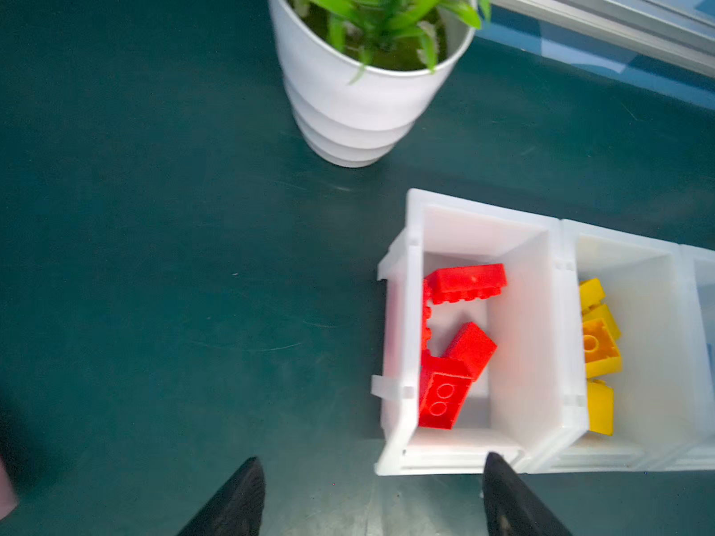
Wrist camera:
Estimate depth: the yellow legos at (x=599, y=353). (in cm) No need to be exact. Answer in a sentence.
The range from the camera to the yellow legos at (x=599, y=353) is 22 cm.
Give me the depth of the flower pot at (x=352, y=106). (in cm) No need to be exact. Answer in a sentence.
The flower pot at (x=352, y=106) appears at a camera distance of 20 cm.
how far away is the red legos at (x=460, y=343) from the camera in this shot
(in cm) No need to be exact. Answer in a sentence.
The distance from the camera to the red legos at (x=460, y=343) is 24 cm.
Along the viewing direction, how far away is the spot at (x=96, y=260), in cm? No need to be exact. Answer in a sentence.
Looking through the camera, the spot at (x=96, y=260) is about 23 cm away.
What depth would a depth sensor at the camera report for the spot at (x=80, y=60), in cm? No need to be exact. Answer in a sentence.
The depth of the spot at (x=80, y=60) is 26 cm.
